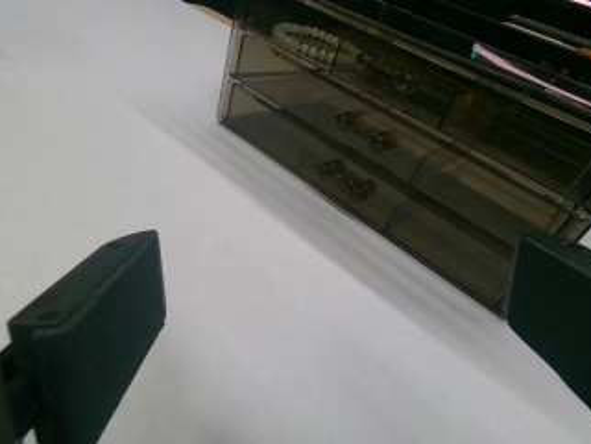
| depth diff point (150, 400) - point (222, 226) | -8.0 cm |
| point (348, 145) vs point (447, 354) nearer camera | Point (447, 354) |
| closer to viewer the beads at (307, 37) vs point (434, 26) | The beads at (307, 37) |
